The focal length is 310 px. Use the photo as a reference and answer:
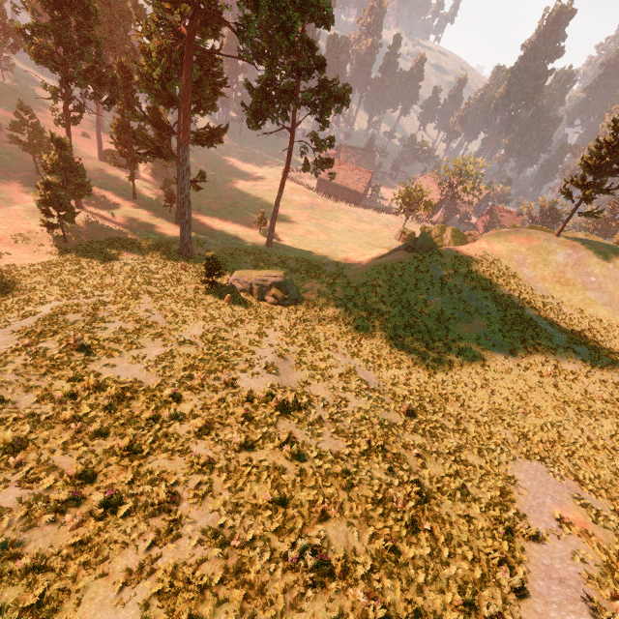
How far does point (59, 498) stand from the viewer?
7.39 metres

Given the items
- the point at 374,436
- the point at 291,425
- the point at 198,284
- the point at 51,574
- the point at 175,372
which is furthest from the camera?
the point at 198,284

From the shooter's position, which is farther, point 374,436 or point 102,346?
point 102,346

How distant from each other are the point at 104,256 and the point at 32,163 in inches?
1333

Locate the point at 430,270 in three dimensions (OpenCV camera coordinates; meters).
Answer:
(12.09, -3.90, 30.83)

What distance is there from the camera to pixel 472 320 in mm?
25812

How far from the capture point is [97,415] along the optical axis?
403 inches

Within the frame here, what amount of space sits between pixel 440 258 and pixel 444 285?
4.32m

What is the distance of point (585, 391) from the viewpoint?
1873 centimetres

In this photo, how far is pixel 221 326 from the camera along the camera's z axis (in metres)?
19.9

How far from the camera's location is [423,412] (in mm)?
16484

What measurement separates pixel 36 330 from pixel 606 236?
99.5 meters

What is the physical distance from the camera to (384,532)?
869 centimetres

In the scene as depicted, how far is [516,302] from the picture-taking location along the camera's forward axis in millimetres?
28156

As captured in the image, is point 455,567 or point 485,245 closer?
point 455,567

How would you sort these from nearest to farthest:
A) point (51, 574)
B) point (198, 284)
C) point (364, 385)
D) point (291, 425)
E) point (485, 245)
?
point (51, 574) < point (291, 425) < point (364, 385) < point (198, 284) < point (485, 245)

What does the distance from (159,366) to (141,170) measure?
5756cm

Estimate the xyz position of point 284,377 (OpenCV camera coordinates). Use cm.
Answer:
(-125, 345, 1566)

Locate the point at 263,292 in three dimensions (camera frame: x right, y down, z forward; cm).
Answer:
(-407, -150, 2739)

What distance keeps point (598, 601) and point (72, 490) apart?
13858 millimetres

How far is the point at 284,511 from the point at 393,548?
304 centimetres

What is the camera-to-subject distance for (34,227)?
30297 millimetres

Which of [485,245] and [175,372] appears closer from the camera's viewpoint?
[175,372]
